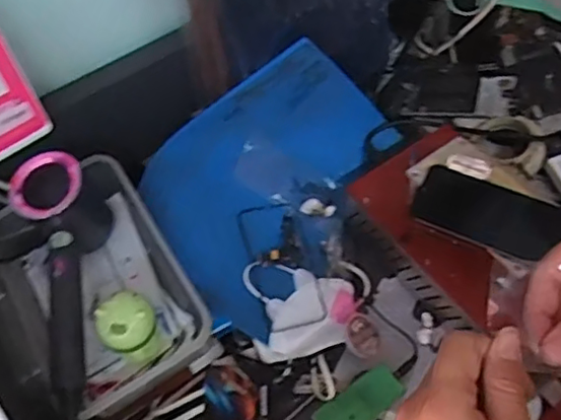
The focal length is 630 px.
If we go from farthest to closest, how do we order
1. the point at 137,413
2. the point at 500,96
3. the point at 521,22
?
1. the point at 521,22
2. the point at 500,96
3. the point at 137,413

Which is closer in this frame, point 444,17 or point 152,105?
point 152,105

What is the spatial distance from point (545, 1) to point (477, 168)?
281 mm

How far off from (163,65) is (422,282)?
1.264ft

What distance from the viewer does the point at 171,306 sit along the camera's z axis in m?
0.67

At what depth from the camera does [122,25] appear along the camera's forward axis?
71.1cm

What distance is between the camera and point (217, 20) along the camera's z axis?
65.6 cm

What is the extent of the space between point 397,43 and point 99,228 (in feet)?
1.58

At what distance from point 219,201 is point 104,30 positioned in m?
0.24

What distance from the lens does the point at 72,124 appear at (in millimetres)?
756

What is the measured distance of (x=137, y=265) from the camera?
69.3 cm

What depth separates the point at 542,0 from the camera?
2.618 ft

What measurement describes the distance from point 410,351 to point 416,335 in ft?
0.07

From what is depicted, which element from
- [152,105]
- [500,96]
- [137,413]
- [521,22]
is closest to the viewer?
[137,413]

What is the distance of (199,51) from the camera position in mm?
701

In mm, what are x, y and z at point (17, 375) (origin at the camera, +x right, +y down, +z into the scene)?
(-262, 165, 626)

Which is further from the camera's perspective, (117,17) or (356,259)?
(356,259)

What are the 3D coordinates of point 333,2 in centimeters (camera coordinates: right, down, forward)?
(6.3, -24.9, 74.8)

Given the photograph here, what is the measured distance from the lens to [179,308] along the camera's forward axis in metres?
0.67

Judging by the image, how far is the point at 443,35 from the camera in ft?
3.03

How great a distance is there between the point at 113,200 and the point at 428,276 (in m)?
0.37

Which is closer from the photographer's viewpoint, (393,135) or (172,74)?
(172,74)

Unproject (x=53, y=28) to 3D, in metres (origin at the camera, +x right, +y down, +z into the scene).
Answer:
(-0.258, -0.205, 0.694)
